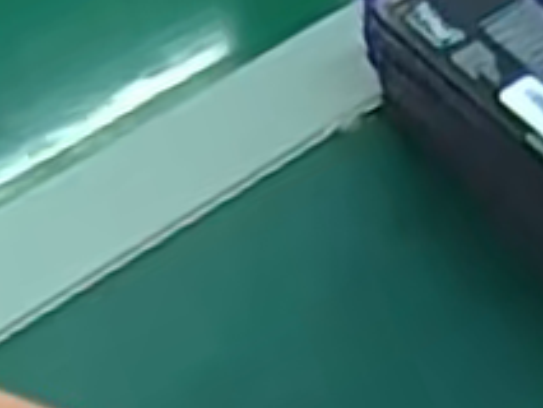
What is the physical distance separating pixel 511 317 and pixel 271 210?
3.10 inches

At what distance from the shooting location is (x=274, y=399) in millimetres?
480

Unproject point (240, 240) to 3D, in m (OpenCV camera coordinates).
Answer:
(-0.009, 0.011, 0.519)

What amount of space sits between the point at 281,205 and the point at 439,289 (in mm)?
55

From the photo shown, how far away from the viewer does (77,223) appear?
21.05 inches

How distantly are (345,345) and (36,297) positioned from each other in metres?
0.090

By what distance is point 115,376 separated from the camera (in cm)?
48.2

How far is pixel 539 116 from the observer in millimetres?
491

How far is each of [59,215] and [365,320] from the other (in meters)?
0.102

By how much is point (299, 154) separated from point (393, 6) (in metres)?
0.059

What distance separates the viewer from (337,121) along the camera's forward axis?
55.3 cm

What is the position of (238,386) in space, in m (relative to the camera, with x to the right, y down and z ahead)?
(-0.009, 0.049, 0.482)

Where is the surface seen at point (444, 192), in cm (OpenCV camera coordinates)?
(5.2, -0.3, 53.3)

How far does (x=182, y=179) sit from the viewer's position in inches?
21.28

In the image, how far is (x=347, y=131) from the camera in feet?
1.810

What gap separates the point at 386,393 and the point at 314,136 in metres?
0.099

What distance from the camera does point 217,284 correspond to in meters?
0.507

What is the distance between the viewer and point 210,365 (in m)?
0.487
